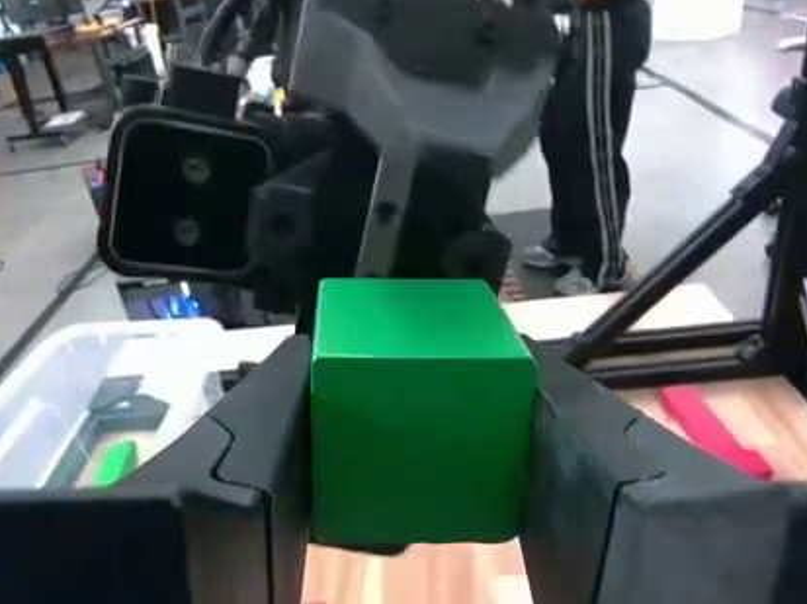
### If the red bar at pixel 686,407 and the block at pixel 423,360 were towed in a line straight toward the camera, would the red bar be in front?
no

### After swapping the positions of the red bar and the block at pixel 423,360 in an editor, which side of the red bar is the block at pixel 423,360 on, right or left?
right

### To approach the red bar, should a gripper at the image's centre head left or right in the picture?
right

